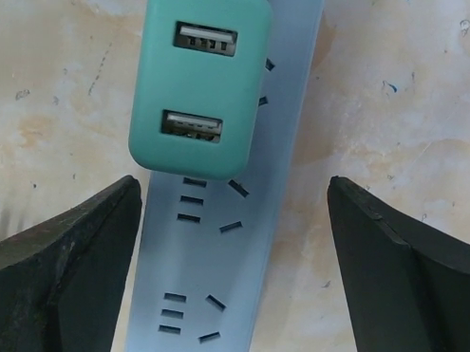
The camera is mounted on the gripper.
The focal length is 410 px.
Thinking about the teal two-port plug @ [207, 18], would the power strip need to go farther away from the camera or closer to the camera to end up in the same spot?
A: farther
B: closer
B
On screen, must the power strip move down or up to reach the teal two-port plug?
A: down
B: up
B
